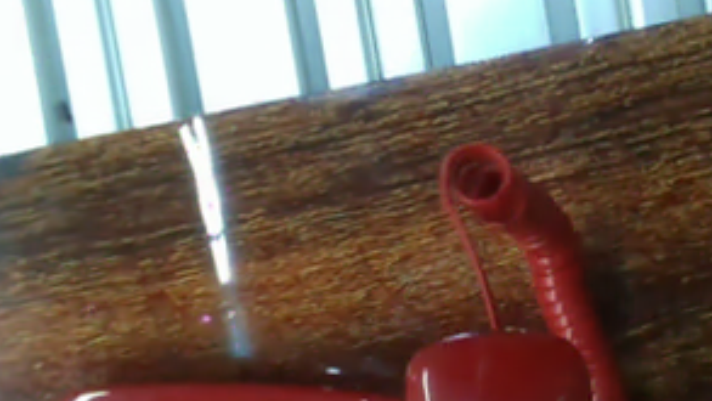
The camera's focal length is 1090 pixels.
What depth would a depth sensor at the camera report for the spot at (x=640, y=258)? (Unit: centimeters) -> 33.1
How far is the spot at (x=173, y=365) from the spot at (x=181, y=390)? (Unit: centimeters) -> 2.4
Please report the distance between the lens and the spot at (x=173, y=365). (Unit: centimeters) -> 35.3
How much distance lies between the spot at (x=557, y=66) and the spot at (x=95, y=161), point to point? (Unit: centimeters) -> 14.6
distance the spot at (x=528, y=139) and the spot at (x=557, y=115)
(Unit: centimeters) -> 1.2
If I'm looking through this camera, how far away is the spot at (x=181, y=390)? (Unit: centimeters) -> 33.0
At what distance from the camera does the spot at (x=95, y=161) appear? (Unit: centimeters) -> 35.7
